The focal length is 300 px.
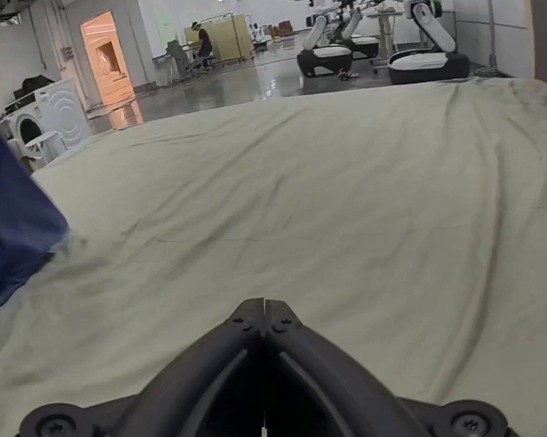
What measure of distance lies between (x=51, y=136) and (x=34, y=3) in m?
6.570

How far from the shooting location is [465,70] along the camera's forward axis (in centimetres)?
197.8

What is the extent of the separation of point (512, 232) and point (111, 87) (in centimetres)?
863.3

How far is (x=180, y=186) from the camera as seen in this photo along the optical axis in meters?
0.567

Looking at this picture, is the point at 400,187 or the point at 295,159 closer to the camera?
the point at 400,187

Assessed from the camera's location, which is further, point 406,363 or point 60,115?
point 60,115

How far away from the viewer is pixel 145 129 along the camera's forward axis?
1057mm

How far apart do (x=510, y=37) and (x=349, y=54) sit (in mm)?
2031

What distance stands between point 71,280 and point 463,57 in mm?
2822

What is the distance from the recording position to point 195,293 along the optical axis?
0.328 m

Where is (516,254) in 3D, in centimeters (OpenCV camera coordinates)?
(27.1, 5.1, 26.7)

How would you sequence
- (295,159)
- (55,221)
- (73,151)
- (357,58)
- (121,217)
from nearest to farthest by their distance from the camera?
(55,221) < (121,217) < (295,159) < (73,151) < (357,58)

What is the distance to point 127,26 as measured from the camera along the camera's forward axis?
18.778ft

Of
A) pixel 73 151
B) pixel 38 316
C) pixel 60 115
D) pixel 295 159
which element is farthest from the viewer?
pixel 60 115

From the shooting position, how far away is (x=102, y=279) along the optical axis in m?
0.368

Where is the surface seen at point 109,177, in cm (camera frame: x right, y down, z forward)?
(-43.0, -9.8, 70.7)

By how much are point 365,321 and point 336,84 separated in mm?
3465

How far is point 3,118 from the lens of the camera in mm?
2052

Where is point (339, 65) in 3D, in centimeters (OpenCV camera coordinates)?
(86.5, -193.3, 344.6)

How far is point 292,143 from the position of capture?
641 mm

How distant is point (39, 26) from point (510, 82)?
29.010 feet

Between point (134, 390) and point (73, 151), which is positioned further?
point (73, 151)

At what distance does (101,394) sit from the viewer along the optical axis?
224 millimetres
